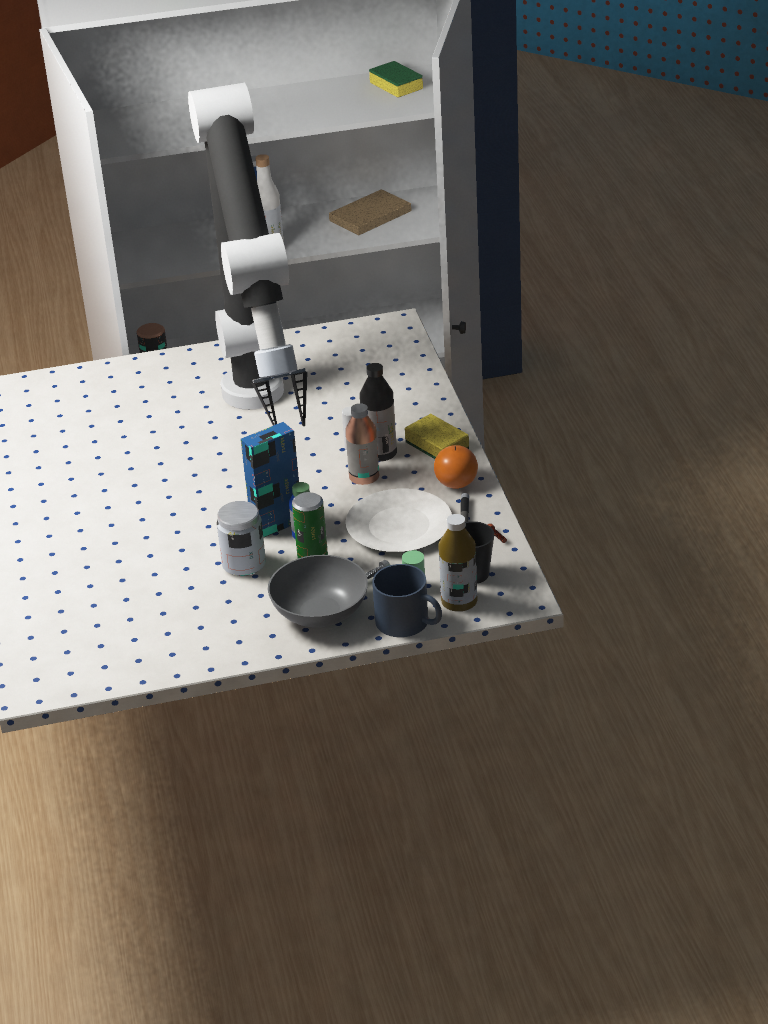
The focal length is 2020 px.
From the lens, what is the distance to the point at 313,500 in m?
3.428

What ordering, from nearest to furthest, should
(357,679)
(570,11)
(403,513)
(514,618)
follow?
(514,618) < (403,513) < (357,679) < (570,11)

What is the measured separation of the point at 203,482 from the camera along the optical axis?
3.725 m

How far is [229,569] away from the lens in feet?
11.424

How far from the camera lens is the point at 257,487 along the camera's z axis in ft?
11.516

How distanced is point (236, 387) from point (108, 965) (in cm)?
111.7

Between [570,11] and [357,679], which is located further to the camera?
[570,11]

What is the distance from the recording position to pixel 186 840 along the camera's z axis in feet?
13.069

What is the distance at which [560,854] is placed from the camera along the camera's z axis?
3897mm

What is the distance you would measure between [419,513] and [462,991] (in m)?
0.864

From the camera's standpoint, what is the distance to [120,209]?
15.407 feet

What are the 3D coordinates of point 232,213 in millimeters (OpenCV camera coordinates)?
(-264, -519, 3516)

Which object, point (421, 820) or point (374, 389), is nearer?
point (374, 389)

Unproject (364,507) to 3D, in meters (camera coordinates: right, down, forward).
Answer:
(-0.035, -0.008, 3.612)

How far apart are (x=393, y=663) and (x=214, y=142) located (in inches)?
51.68

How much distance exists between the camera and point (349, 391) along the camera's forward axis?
12.957 ft

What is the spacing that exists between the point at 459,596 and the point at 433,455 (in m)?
0.455

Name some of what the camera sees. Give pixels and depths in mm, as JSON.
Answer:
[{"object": "sponge", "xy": [434, 435], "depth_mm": 3748}, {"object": "plate", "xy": [398, 520], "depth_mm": 3589}]
